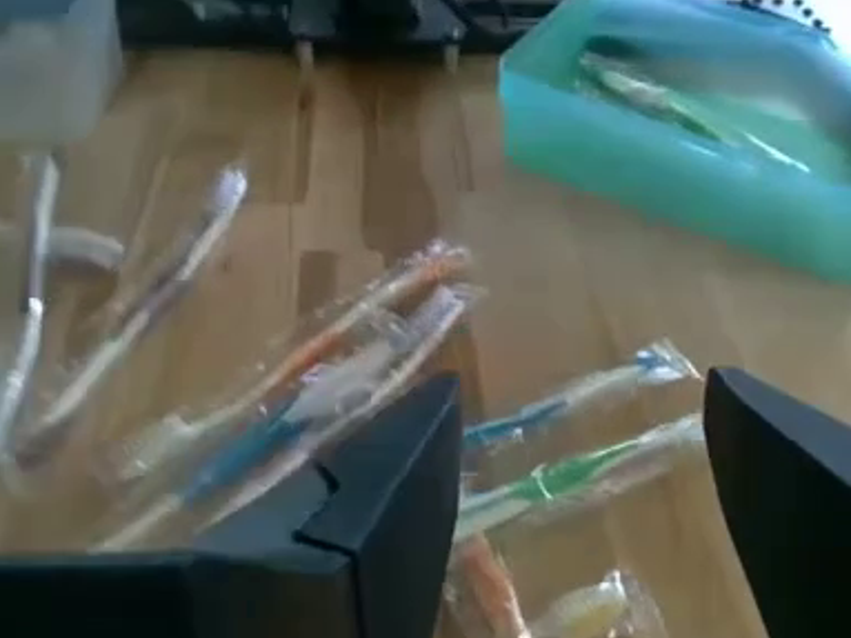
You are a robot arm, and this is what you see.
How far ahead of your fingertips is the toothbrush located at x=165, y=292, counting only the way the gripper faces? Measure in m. Roughly 0.231 m.
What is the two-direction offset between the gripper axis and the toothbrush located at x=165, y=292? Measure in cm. Left by 19.0 cm, then down by 7.9 cm.
